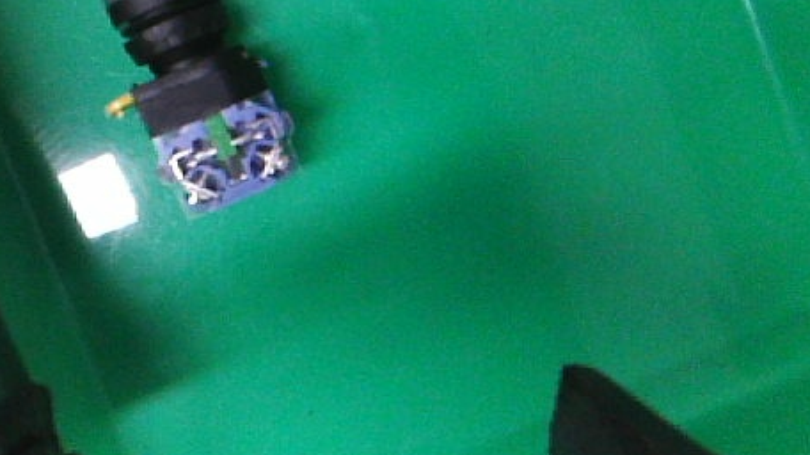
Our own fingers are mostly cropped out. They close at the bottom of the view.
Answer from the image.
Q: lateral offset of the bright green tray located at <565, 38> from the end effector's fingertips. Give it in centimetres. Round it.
right by 8 centimetres
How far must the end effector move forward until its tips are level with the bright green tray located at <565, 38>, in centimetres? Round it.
16 centimetres
